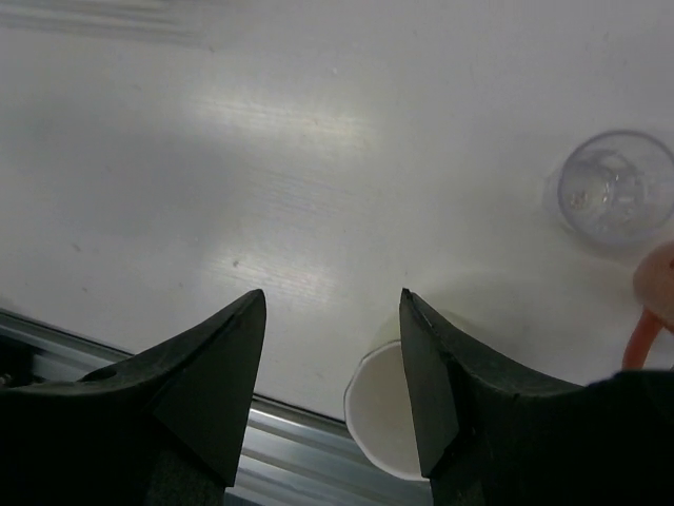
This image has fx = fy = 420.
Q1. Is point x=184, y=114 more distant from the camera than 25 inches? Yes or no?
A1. No.

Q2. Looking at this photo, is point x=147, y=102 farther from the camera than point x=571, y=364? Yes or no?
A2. Yes.

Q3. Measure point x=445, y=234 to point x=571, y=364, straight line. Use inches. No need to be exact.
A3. 5 inches or so.

